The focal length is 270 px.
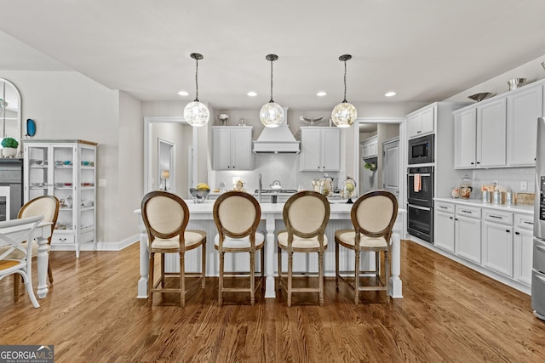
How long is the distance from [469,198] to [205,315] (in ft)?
13.8

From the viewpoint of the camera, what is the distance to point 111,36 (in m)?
2.80

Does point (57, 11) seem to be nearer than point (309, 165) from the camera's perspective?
Yes

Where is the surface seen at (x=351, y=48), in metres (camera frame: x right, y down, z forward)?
(0.88, -1.49, 3.06)

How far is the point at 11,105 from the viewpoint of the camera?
448 cm

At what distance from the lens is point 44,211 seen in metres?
2.93

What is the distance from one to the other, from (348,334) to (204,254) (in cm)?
157

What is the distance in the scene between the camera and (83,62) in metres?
3.43

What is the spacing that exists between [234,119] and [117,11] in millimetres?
3632

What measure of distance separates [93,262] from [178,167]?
3743 mm

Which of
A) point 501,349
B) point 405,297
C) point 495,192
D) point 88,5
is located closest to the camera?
point 501,349

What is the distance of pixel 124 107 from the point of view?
4680 mm

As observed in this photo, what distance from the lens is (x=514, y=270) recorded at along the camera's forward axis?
9.57ft

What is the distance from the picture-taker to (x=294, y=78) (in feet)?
13.1

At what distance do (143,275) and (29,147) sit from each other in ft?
10.1

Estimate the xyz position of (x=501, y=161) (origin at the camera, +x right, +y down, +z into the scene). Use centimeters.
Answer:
(296, -26, 353)

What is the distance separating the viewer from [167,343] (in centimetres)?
198

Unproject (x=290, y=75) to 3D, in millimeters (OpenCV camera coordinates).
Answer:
(260, -1509, 3863)

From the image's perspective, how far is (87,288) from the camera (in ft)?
9.64

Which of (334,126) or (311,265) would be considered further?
(334,126)

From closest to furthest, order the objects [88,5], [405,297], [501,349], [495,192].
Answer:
[501,349], [88,5], [405,297], [495,192]

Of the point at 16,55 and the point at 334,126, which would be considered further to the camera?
the point at 334,126

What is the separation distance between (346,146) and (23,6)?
15.8 feet
